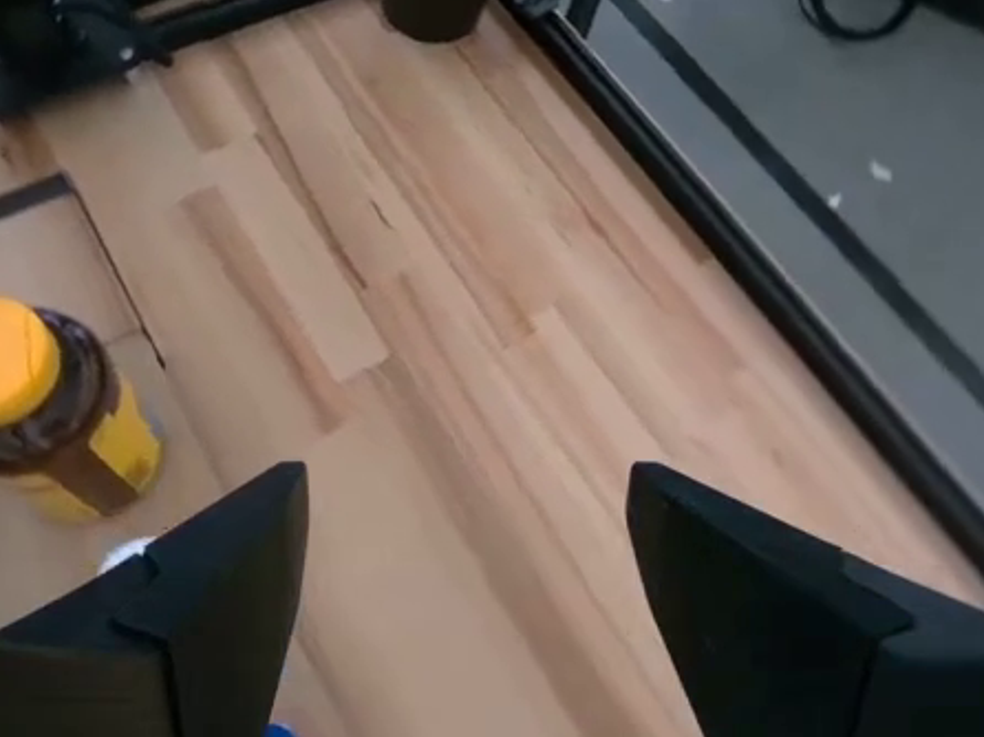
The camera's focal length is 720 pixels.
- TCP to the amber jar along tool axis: 15.4 centimeters.
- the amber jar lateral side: Left.
